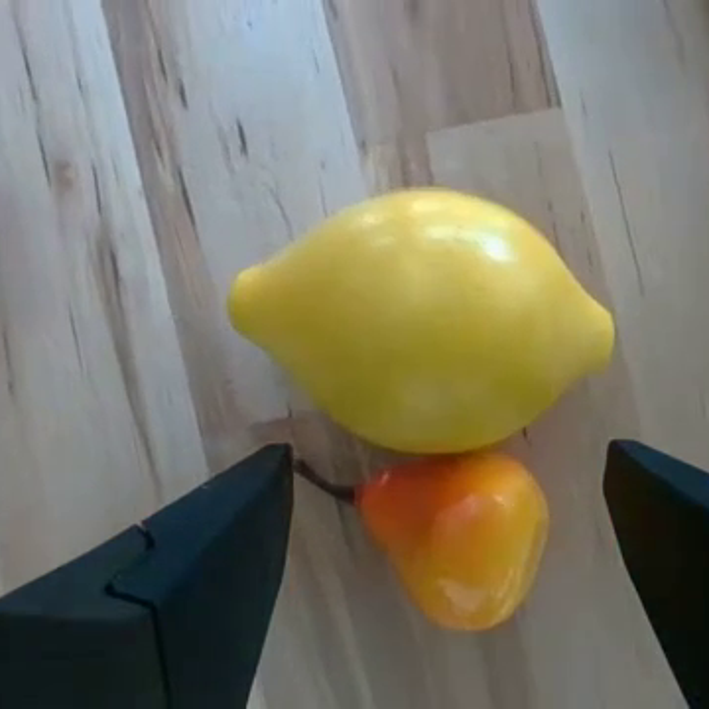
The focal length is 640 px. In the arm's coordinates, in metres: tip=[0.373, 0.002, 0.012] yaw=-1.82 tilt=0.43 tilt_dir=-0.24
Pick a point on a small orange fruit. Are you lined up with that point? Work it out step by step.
Small orange fruit: pixel (451, 532)
Where the gripper would land: (462, 463)
Offset right in the image ≈ -0.002 m
Offset up in the image ≈ -0.012 m
Image right, in the arm's axes = (cos(yaw), sin(yaw)) = (cos(-1.82), sin(-1.82)) = (-0.247, -0.969)
Image up, in the arm's axes = (-sin(yaw), cos(yaw)) = (0.969, -0.247)
Move = offset right × image right + offset up × image up = -0.002 × (-0.247, -0.969) + (-0.012) × (0.969, -0.247) = (-0.011, 0.005) m
New position = tip + move = (0.373, 0.002) + (-0.011, 0.005) = (0.362, 0.007) m
Length of the move = √((-0.011)² + 0.005²) = 0.012 m
Lined up (within 0.02 m)? 0.012 < 0.02, so yes
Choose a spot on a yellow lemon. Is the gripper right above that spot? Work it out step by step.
Yellow lemon: pixel (420, 322)
Where the gripper would land: (462, 463)
Offset right in the image ≈ -0.008 m
Offset up in the image ≈ 0.023 m
Image right, in the arm's axes = (cos(yaw), sin(yaw)) = (cos(-1.82), sin(-1.82)) = (-0.247, -0.969)
Image up, in the arm's axes = (-sin(yaw), cos(yaw)) = (0.969, -0.247)
Move = offset right × image right + offset up × image up = -0.008 × (-0.247, -0.969) + 0.023 × (0.969, -0.247) = (0.024, 0.002) m
New position = tip + move = (0.373, 0.002) + (0.024, 0.002) = (0.397, 0.004) m
Length of the move = √(0.024² + 0.002²) = 0.024 m
Lined up (within 0.02 m)? 0.024 ≥ 0.02, so no
